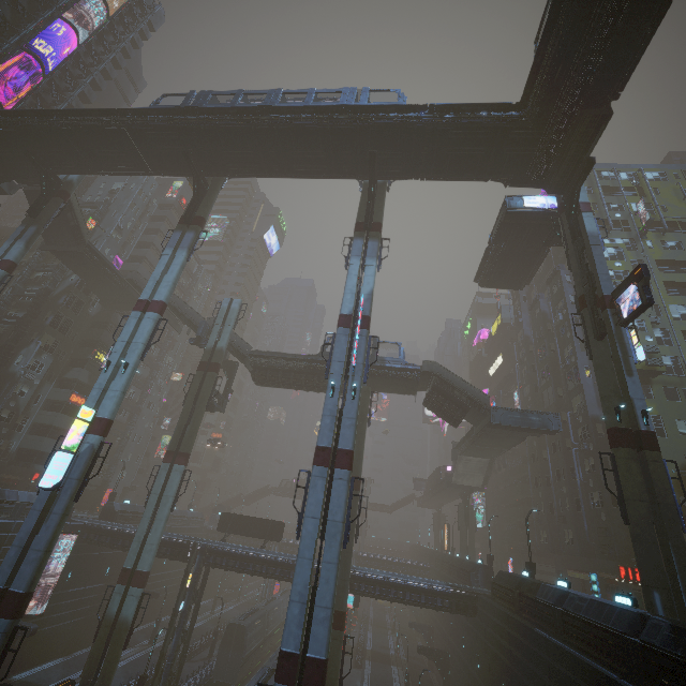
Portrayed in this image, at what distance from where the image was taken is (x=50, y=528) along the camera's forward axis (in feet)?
61.0

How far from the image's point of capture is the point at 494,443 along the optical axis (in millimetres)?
39000

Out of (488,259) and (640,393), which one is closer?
(640,393)

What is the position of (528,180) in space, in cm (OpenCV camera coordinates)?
(1461, -1276, 2695)

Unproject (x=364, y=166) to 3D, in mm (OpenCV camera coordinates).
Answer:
(1788, -14346, 27906)

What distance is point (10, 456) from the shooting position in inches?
1565

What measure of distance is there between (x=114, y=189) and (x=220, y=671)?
212 ft

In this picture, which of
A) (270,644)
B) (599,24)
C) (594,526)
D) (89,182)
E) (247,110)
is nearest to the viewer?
(599,24)

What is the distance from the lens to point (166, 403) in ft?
228

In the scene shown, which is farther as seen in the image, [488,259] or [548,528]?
[548,528]

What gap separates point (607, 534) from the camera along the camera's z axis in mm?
28438

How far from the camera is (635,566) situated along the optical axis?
90.0ft

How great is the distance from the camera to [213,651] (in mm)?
40125

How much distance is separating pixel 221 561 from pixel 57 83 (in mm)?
56618

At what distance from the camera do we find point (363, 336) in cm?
2270

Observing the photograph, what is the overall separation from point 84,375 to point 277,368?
2833 cm

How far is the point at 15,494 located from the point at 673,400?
5769cm

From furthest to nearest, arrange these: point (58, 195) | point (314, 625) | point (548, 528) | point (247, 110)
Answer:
1. point (548, 528)
2. point (58, 195)
3. point (247, 110)
4. point (314, 625)

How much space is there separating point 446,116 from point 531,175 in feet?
25.8

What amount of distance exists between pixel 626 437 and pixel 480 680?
25442 mm

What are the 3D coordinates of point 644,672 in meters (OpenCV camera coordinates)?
(10.57, 11.55, 12.02)

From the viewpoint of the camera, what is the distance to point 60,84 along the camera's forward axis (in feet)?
134

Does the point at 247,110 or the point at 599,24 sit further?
the point at 247,110
